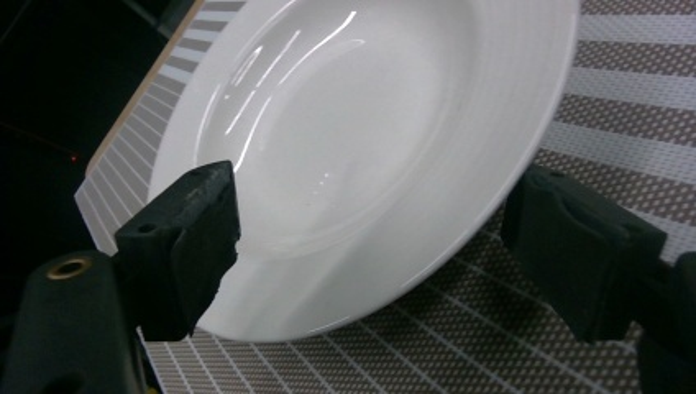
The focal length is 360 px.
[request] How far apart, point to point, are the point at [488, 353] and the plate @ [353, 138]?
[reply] 0.103 metres
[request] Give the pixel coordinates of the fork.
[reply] Not in this picture
